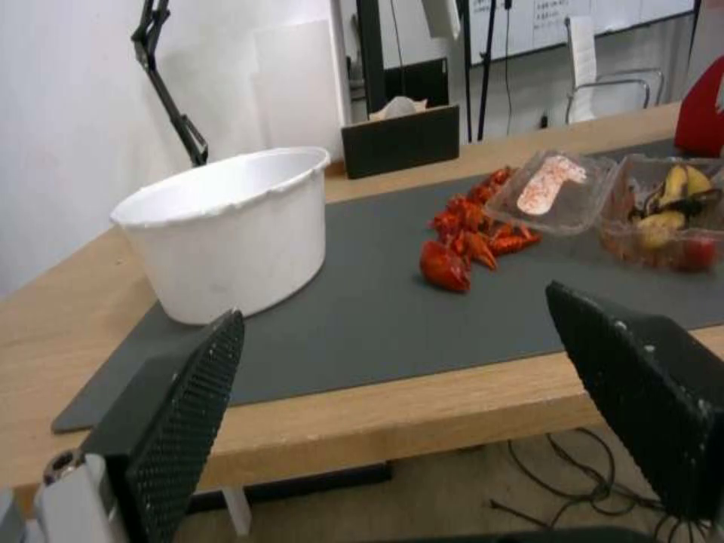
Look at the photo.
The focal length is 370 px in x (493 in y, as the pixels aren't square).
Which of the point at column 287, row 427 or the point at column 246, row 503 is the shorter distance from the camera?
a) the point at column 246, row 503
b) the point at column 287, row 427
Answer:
b
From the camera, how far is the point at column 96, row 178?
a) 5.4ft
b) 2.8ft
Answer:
b
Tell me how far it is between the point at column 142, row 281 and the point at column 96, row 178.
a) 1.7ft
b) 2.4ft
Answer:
a
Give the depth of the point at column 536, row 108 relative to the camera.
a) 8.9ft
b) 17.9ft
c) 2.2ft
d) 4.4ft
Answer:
a
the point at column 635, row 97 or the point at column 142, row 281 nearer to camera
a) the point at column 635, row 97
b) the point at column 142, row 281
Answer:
b
